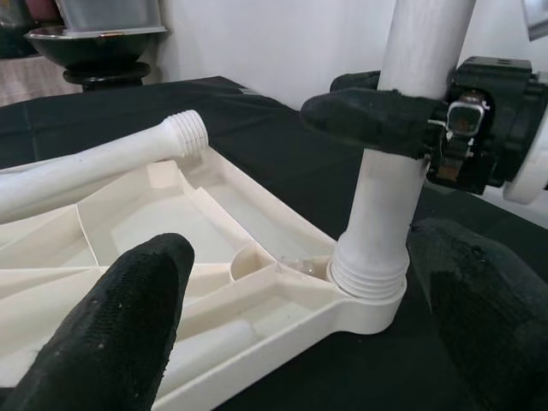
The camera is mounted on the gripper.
(1) Find a leg and give the pixel.
Solution: (402,198)
(2) Distance of the spot at (455,61) from the lens? Report lengths in centimetres. Roughly is fine.
Solution: around 15 centimetres
(3) Say whether the spot at (342,365) is located less than 10 centimetres from the camera that shot this.
Solution: no
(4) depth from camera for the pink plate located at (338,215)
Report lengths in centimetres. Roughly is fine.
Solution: not in view
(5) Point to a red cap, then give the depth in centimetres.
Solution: can't see any red cap
